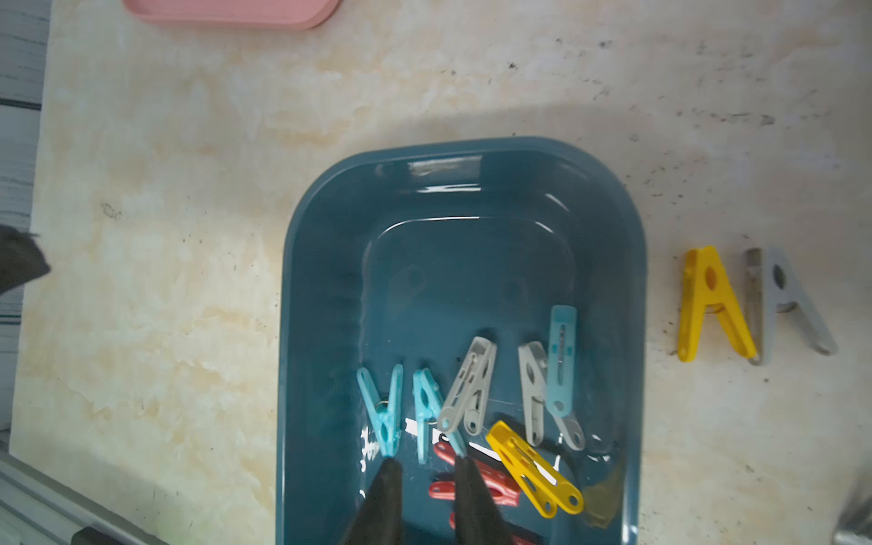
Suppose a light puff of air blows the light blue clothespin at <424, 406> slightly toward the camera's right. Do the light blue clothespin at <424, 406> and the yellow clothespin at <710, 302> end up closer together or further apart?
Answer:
closer together
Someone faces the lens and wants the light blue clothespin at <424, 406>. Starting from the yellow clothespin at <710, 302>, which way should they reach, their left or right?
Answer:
right
